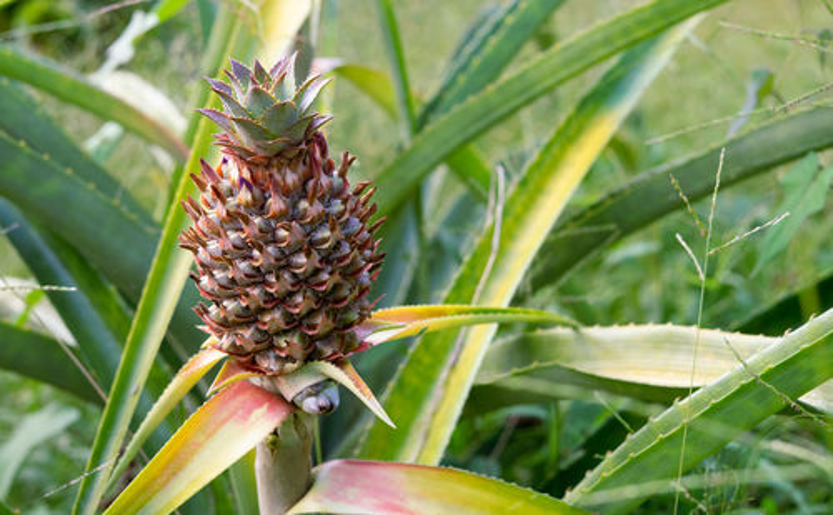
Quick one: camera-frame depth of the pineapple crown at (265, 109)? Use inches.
Around 25.7in.

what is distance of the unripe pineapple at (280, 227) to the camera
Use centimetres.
Roughly 67.4cm.

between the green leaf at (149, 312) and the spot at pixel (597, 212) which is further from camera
The spot at pixel (597, 212) is further away.

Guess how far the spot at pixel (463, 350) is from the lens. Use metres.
0.860m, roughly.

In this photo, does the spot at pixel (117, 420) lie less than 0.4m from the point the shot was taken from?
no

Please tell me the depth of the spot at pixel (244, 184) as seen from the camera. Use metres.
That's 0.677m.

